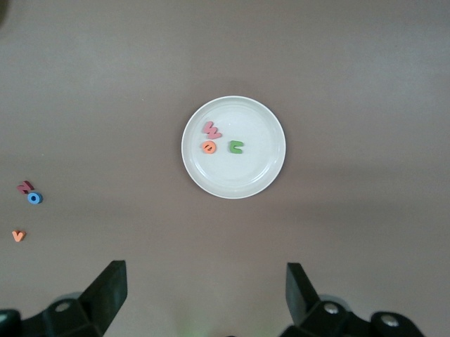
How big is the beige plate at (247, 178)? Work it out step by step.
Real span ≈ 20.1 cm
Edge pixels: (233, 95), (233, 199)
Apparent span = 199 - 95 = 104 px
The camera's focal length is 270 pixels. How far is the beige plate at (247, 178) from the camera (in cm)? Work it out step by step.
Distance = focal length × real span / apparent span = 270 × 20.1 / 104 = 52.2 cm
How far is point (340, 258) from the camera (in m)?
0.591
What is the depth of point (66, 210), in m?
0.582
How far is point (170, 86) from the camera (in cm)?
51.7
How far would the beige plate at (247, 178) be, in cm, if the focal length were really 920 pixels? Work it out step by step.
Distance = focal length × real span / apparent span = 920 × 20.1 / 104 = 177.8 cm
